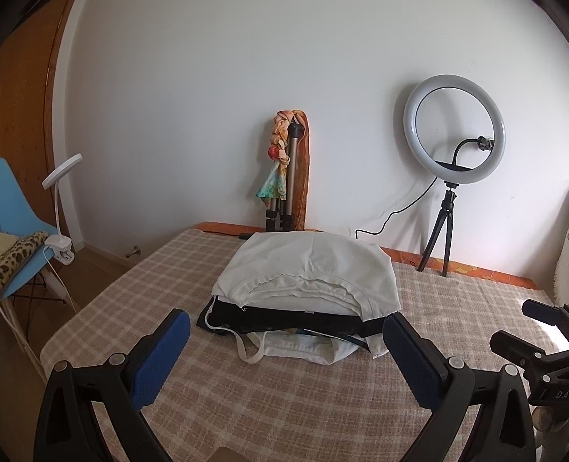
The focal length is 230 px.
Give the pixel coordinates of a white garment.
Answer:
(308, 268)

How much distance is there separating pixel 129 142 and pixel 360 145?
0.850 m

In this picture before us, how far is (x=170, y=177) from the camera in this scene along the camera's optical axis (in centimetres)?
73.6

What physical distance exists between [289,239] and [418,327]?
28.5 cm

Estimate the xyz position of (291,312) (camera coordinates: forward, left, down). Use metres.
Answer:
(0.302, -0.009, 0.111)

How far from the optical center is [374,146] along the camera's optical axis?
1.686ft

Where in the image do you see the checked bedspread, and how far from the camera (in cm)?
(282, 404), 22.1 cm

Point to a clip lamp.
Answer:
(58, 241)

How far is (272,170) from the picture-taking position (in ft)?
1.781

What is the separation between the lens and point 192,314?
0.359 meters

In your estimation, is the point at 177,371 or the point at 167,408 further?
the point at 177,371

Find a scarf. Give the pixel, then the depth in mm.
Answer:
(274, 184), 565 mm

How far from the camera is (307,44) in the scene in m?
0.446

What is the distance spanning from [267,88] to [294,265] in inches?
18.32

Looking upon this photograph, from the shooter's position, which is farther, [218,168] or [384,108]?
[218,168]

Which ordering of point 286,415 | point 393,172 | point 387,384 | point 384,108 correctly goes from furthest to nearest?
point 393,172, point 384,108, point 387,384, point 286,415

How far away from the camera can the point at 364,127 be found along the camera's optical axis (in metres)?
0.502

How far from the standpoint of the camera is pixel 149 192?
798 millimetres

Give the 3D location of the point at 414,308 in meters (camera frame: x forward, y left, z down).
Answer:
(0.376, -0.249, 0.144)

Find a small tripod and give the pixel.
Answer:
(447, 209)

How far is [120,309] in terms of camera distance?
1.136 ft

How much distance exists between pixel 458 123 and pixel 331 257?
0.476m
